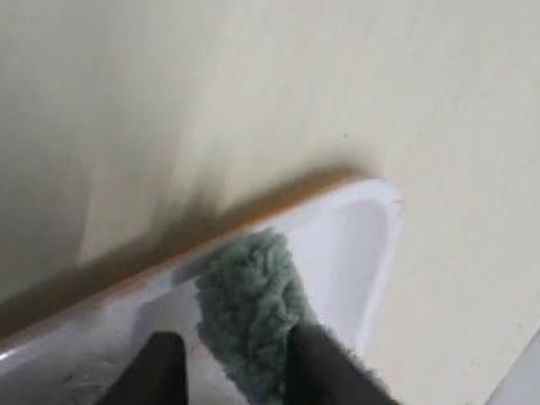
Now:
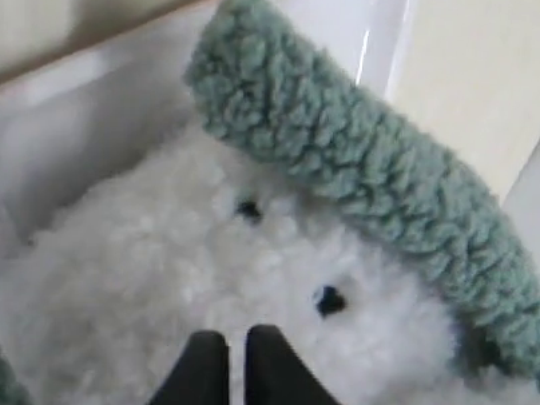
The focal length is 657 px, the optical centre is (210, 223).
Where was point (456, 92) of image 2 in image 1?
[455, 290]
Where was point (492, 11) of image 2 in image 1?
[497, 216]
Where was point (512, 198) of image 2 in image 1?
[523, 360]
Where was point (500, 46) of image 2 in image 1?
[507, 242]
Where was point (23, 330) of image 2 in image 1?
out of view
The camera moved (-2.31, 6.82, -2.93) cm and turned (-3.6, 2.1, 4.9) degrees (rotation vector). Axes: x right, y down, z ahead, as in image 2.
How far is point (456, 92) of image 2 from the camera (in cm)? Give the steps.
Same point in image 1: (455, 290)
Lens distortion: small
Corrected for the turn = (455, 290) rotated by (3.6, -2.1, -4.9) degrees = (430, 228)
Shift in y = 228 - 92 = 136 px
Pixels from centre = 228 - 223 = 5 px
Depth = (focal length * move down - pixels from centre * move ahead) / shift = (657 * 6.82 - 5 * (-2.93)) / 136 = (4480.74 - (-14.65)) / 136 = 4495.39 / 136 = 33.1 cm
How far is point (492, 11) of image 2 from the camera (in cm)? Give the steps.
Same point in image 1: (497, 216)
Lens distortion: small
Corrected for the turn = (497, 216) rotated by (3.6, -2.1, -4.9) degrees = (466, 152)
Shift in y = 152 - 11 = 141 px
Pixels from centre = 152 - 223 = -71 px
Depth = (focal length * move down - pixels from centre * move ahead) / shift = (657 * 6.82 - (-71) * (-2.93)) / 141 = (4480.74 - 208.03) / 141 = 4272.71 / 141 = 30.3 cm
